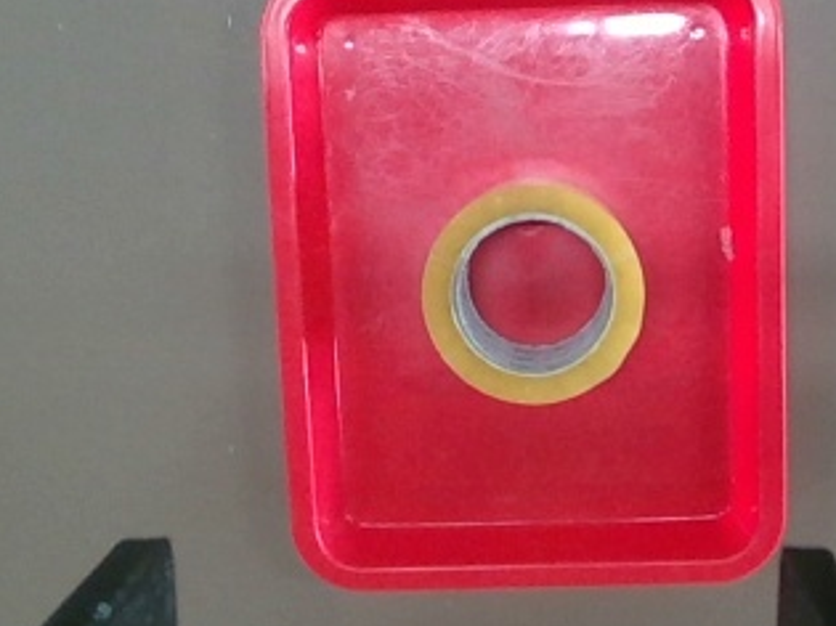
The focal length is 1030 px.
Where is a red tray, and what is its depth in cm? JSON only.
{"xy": [614, 80], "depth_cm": 55.3}
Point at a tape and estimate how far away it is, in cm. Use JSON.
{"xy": [521, 372], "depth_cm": 52.3}
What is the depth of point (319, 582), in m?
0.585
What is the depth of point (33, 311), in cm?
57.3
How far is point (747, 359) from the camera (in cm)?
55.4
